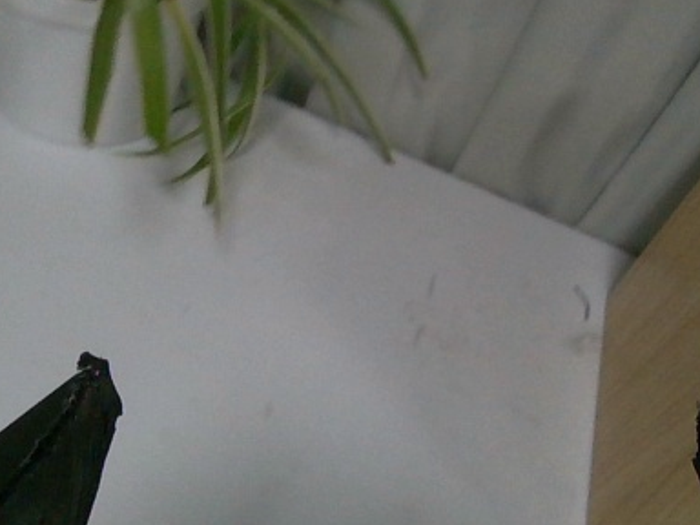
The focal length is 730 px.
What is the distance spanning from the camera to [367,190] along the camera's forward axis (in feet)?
1.941

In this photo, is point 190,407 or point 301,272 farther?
point 301,272

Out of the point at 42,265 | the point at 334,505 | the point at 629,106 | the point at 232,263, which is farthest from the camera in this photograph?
the point at 629,106

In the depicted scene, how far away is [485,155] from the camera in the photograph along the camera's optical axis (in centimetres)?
62.1

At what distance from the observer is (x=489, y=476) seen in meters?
0.440

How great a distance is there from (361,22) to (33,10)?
248 mm

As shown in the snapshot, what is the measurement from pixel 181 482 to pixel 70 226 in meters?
0.191

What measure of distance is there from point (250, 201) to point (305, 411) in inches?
6.97

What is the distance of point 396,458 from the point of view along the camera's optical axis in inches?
16.93

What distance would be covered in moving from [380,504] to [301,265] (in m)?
0.176

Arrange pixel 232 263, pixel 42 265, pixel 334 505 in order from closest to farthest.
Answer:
pixel 334 505 < pixel 42 265 < pixel 232 263

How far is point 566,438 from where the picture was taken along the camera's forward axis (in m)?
0.478

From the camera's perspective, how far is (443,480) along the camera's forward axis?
0.429m

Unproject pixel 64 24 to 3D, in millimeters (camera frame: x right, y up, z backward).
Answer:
(-174, 145, -430)

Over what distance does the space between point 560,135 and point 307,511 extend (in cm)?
35.7

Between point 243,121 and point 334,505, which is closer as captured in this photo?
point 334,505

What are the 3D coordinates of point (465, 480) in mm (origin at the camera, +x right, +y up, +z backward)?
(67, -127, -434)

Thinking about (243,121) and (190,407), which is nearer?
(190,407)

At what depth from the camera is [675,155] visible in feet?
1.801

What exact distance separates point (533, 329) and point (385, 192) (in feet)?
0.528

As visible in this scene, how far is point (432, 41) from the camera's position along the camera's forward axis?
1.854ft

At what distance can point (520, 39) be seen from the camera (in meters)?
0.540

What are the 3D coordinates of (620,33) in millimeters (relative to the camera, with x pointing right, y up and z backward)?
(192, 163, -512)
